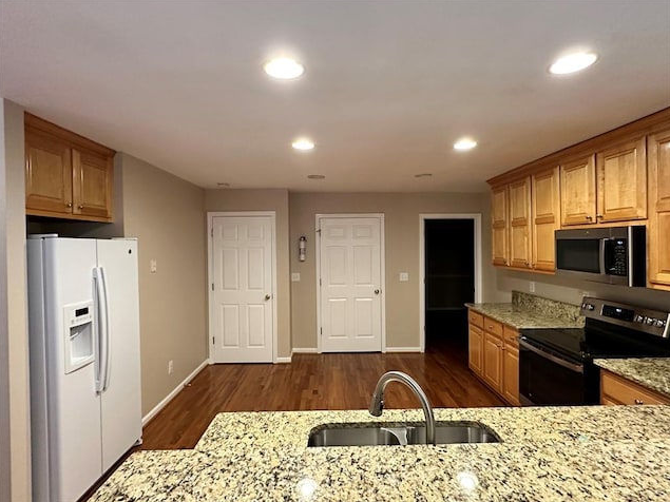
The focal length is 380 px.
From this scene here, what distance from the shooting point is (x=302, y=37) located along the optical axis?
1.36 meters

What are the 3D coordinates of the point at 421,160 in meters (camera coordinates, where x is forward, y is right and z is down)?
(3.43, 0.79, -0.82)

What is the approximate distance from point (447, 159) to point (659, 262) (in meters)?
1.72

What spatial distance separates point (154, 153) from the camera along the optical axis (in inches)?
121

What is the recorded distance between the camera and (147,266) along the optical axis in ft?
11.4

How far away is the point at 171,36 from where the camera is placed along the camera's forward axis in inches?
52.5

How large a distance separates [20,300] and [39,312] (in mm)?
132

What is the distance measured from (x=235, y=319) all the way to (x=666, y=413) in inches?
178

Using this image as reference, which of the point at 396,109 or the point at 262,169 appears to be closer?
the point at 396,109

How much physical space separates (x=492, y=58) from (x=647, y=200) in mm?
1604

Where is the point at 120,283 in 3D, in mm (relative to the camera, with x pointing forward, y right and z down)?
(2764, -1576, 237)

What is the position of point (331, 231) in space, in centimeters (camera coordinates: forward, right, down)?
(551, -5, -29)

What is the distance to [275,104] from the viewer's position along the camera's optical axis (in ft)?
6.62

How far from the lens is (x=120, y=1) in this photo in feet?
3.75

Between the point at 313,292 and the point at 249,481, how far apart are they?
466 centimetres

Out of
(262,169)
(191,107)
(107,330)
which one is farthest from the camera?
(262,169)

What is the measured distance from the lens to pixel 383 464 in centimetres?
92

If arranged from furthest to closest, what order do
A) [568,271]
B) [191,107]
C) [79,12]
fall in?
1. [568,271]
2. [191,107]
3. [79,12]

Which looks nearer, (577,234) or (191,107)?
(191,107)

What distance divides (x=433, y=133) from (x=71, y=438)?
296 cm

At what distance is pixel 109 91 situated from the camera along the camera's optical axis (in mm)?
1811

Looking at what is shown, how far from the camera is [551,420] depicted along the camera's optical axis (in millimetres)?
1524

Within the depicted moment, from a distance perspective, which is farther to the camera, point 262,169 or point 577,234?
point 262,169
